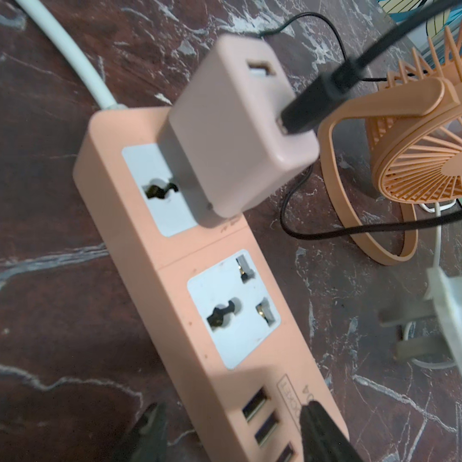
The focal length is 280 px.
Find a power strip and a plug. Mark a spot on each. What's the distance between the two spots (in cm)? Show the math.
Power strip: pixel (240, 366), depth ≈ 10.4 cm
Plug: pixel (232, 157), depth ≈ 8.6 cm
Offset across the image ≈ 6.6 cm
Depth offset = 10.4 - 8.6 = 1.8 cm
Total distance = √(offset across the image² + depth offset²) = √(6.6² + 1.8²) = 6.8 cm
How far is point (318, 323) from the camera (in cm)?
18.2
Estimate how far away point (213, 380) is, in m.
0.096
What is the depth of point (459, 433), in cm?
24.7
